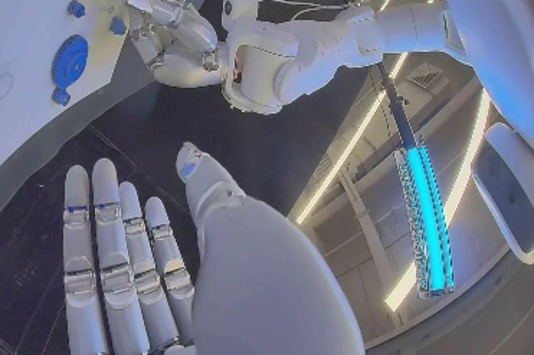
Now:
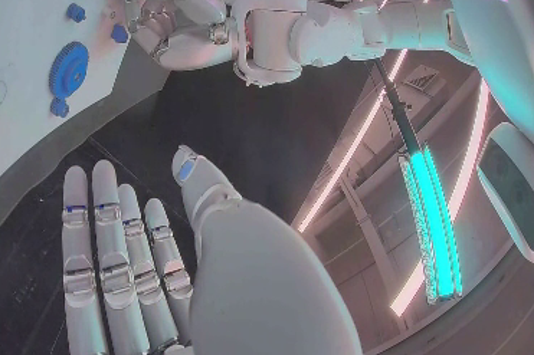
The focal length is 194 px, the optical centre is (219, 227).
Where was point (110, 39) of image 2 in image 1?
[108, 32]
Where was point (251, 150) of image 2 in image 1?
[249, 139]
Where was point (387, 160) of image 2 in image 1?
[387, 156]
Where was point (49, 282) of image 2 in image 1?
[49, 265]
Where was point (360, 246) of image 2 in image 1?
[358, 240]
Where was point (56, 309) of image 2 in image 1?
[56, 292]
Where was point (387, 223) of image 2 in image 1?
[386, 218]
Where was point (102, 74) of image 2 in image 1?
[102, 64]
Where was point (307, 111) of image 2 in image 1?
[306, 103]
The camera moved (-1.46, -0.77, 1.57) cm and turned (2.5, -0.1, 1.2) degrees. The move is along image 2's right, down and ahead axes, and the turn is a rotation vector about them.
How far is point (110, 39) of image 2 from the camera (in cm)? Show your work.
Same point in image 1: (108, 32)
Lens distortion: too large to triangulate
Depth by eye ≈ 21.6 cm
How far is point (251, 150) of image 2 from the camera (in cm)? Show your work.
Same point in image 1: (249, 139)
Lens distortion: too large to triangulate
Depth by eye ≈ 116.6 cm
